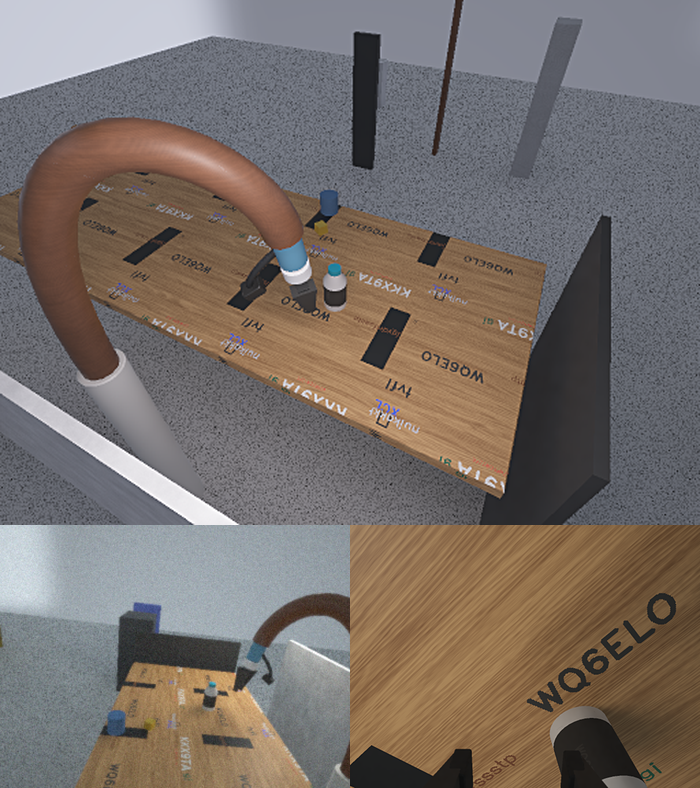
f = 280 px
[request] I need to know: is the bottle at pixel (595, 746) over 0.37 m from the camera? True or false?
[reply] false
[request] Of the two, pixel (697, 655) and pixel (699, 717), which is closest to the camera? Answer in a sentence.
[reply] That would be pixel (697, 655).
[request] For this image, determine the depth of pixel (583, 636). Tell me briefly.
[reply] 0.201 m.
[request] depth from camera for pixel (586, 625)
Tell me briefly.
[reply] About 0.198 m from the camera.
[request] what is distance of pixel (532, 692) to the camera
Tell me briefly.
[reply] 0.220 m.
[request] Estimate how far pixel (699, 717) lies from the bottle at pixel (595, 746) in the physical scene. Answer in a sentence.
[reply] They're about 0.133 m apart.
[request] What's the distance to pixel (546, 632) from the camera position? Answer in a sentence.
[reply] The camera is 0.196 m from pixel (546, 632).
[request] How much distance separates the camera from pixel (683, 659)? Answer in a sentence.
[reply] I'd say 0.225 m.
